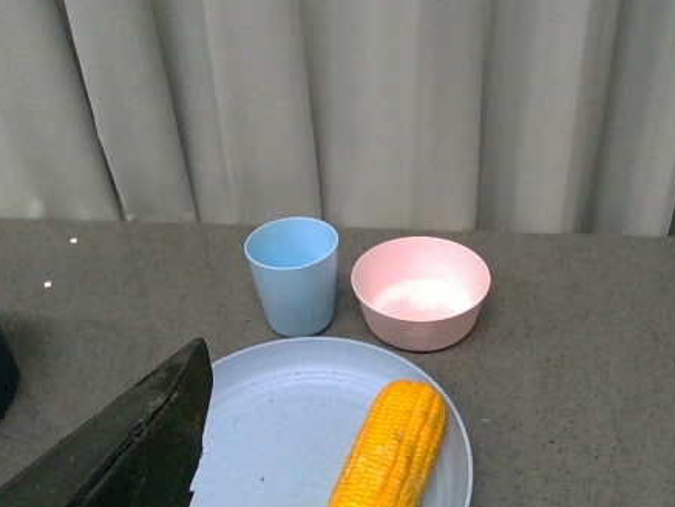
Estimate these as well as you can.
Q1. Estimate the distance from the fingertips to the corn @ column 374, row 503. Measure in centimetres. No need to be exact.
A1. The corn @ column 374, row 503 is 28cm away.

